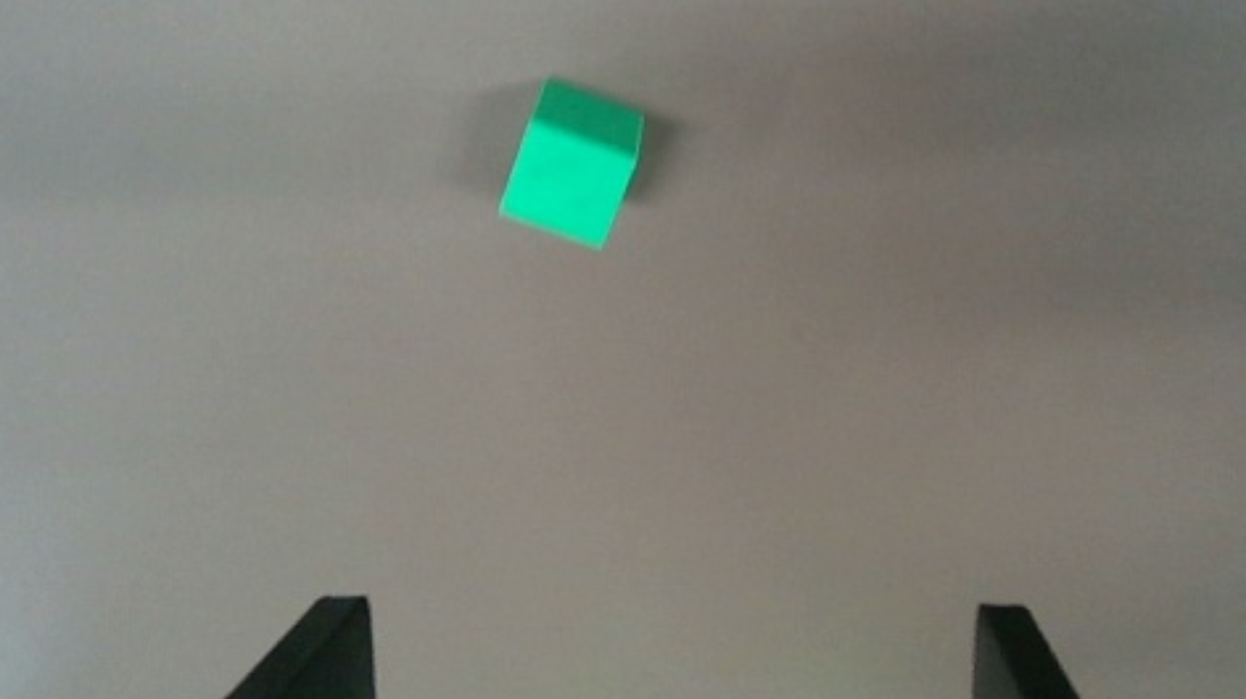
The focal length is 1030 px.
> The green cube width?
3.5 centimetres
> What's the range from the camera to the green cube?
31.8 centimetres
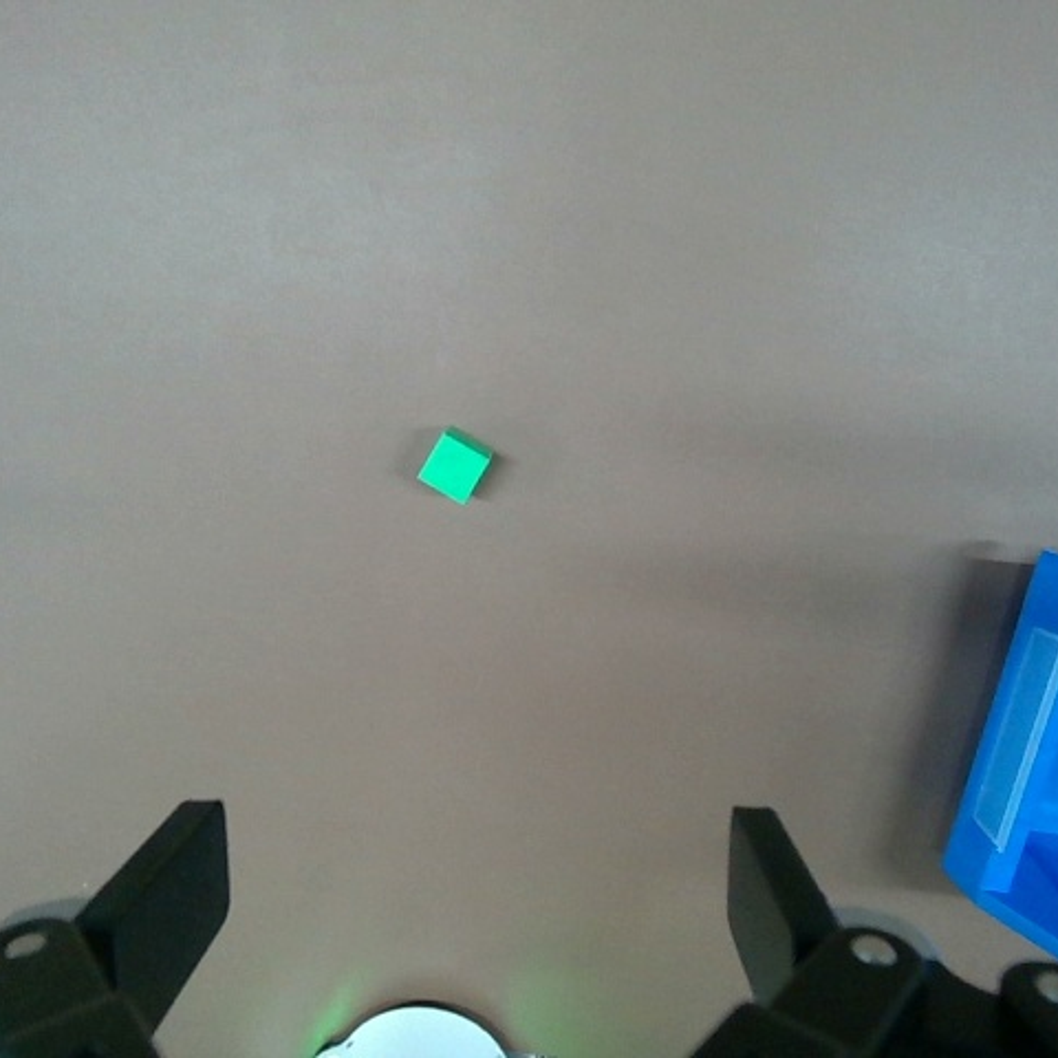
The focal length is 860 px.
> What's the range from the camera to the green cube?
55.6 centimetres
